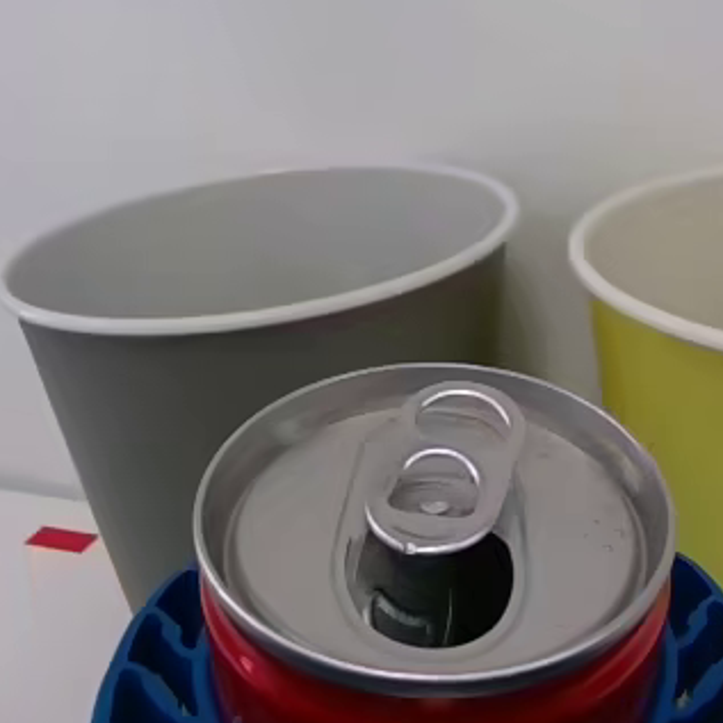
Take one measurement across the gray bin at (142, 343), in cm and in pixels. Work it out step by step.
Physical size ≈ 17.3 cm
Edges: (65, 432), (502, 247)
Size in pixels = sqrt((502 - 65)^2 + (432 - 247)^2) = 475 px
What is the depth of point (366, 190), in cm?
42.3
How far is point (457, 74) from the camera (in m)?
0.406
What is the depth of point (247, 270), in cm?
44.1
